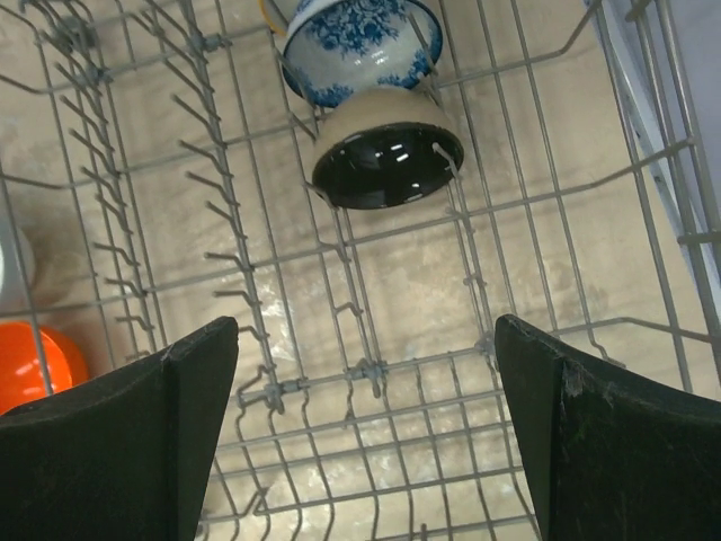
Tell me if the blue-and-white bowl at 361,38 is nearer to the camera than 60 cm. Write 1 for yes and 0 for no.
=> 1
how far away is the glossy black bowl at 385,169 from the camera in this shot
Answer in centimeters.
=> 35.1 cm
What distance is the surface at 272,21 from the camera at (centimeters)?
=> 31.4 cm
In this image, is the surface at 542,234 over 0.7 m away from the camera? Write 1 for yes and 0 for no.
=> 0
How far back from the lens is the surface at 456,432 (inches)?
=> 15.5 in
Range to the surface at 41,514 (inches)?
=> 2.5 in
